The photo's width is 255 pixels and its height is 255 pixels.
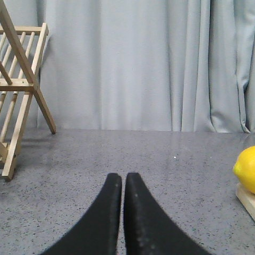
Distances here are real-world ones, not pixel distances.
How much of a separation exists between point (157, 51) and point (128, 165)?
1.093 ft

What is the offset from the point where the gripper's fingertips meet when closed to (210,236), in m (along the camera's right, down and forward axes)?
(0.094, 0.092, 0.182)

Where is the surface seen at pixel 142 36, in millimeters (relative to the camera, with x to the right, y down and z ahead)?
(39, -233, 664)

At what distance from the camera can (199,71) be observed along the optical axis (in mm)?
670

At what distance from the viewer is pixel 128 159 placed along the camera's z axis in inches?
20.34

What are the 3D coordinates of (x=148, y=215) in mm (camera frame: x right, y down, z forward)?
(6, 26, 80)

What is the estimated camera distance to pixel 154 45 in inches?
26.31

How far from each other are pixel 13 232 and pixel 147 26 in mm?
546

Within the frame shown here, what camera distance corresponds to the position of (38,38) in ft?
2.12

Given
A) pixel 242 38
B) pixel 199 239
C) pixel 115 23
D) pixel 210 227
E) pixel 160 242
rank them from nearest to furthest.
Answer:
1. pixel 160 242
2. pixel 199 239
3. pixel 210 227
4. pixel 242 38
5. pixel 115 23

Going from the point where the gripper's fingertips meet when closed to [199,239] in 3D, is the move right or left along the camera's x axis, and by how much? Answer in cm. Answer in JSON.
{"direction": "right", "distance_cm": 8.1}

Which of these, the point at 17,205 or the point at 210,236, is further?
the point at 17,205

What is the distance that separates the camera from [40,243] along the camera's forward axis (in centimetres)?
28.4

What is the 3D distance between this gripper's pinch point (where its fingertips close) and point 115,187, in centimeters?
2.2

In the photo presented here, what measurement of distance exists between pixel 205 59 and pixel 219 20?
0.312 feet

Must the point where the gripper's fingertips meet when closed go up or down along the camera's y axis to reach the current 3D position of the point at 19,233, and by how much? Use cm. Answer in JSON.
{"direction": "down", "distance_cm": 9.0}

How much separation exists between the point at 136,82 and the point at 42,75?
25.1 cm

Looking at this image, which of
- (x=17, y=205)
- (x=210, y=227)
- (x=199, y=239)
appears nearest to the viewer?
(x=199, y=239)

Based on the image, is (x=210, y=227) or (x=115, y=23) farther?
(x=115, y=23)

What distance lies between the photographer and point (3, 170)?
0.42 metres

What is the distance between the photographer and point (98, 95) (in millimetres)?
723

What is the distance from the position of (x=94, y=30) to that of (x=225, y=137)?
1.427 feet

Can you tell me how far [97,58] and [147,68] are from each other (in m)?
0.14

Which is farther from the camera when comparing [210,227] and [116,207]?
[210,227]

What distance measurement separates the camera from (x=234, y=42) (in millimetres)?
646

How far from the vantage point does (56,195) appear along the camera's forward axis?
380mm

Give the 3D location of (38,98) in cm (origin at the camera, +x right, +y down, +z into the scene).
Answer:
(-18.4, -6.0, 53.9)
